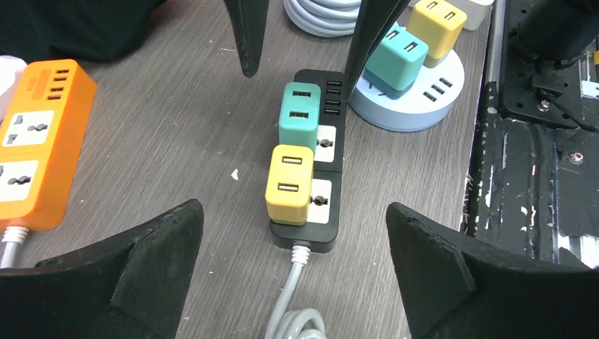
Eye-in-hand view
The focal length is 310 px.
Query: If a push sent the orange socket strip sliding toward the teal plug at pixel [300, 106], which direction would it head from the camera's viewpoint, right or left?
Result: right
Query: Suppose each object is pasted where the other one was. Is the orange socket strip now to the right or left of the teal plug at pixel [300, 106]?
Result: right
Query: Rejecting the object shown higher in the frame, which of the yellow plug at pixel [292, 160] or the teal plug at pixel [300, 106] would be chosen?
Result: the yellow plug
